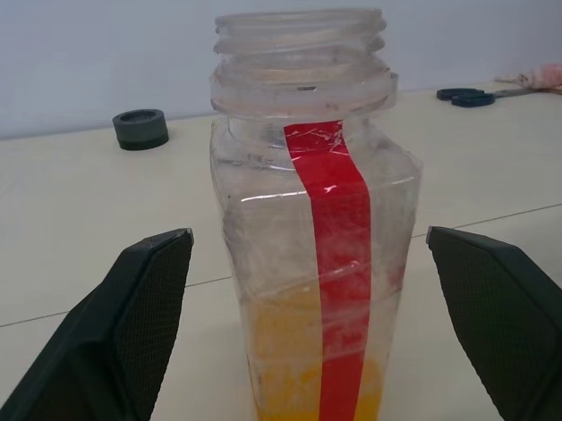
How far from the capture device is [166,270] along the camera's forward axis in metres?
0.08

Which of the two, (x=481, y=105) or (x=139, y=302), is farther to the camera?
(x=481, y=105)

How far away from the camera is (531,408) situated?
0.06m

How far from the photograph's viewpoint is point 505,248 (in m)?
0.07

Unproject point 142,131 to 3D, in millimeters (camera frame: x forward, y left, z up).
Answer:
(420, 165, 94)

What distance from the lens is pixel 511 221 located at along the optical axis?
264 millimetres

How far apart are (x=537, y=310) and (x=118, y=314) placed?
0.241ft

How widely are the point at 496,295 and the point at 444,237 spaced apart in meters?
0.02

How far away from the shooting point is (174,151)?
0.42m

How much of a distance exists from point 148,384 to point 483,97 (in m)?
0.61

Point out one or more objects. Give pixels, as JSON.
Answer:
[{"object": "bottle", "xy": [314, 263]}, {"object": "drink", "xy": [304, 380]}]

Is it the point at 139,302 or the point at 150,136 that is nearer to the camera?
the point at 139,302

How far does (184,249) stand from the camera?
0.311 ft

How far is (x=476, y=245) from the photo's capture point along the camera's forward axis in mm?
78

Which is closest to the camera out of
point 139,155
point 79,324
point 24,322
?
point 79,324

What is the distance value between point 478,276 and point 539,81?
2.147 feet

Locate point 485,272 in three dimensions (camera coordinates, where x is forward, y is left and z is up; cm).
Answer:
(7.6, -4.4, -1.3)

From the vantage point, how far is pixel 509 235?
247 mm
